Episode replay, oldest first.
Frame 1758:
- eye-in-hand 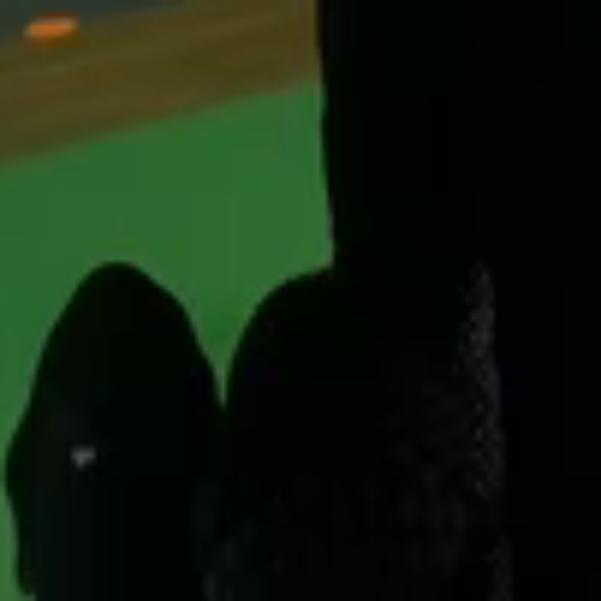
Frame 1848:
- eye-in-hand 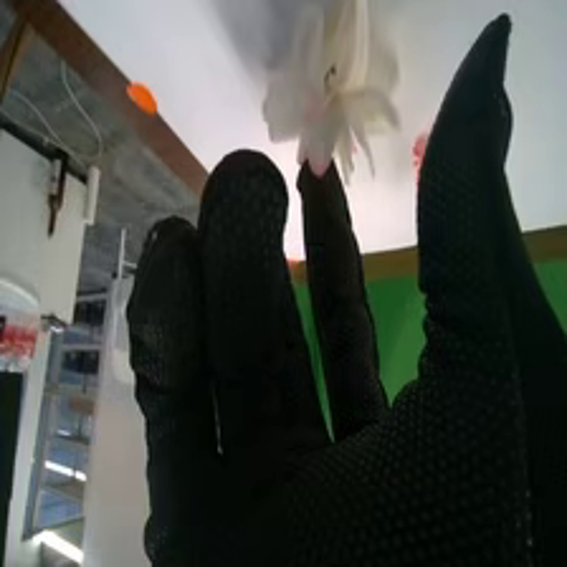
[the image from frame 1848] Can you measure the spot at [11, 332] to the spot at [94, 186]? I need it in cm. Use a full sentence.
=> Taking depth into account, the spot at [11, 332] and the spot at [94, 186] are 63.2 cm apart.
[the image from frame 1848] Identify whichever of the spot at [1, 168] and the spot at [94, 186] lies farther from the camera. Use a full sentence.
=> Checking the spot at [1, 168] against the spot at [94, 186], the farther from the camera turns out to be the spot at [94, 186].
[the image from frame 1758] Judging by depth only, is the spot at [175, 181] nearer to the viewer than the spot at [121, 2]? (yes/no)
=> no
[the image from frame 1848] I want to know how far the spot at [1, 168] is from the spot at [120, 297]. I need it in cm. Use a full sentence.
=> The spot at [1, 168] and the spot at [120, 297] are 122.5 cm apart.
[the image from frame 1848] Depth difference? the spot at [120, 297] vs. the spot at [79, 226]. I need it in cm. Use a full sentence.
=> Measured from the camera, the spot at [120, 297] sits behind the spot at [79, 226] by 83.2 cm.
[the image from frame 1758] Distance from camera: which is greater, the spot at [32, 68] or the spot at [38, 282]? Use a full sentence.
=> Of the pair the spot at [32, 68] and the spot at [38, 282], the one farther out is the spot at [38, 282].
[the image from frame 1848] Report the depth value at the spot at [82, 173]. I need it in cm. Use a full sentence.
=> The spot at [82, 173] has a depth from the camera of 180.4 cm.
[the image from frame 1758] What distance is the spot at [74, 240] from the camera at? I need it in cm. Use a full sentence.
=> The spot at [74, 240] appears at a camera distance of 43.4 cm.
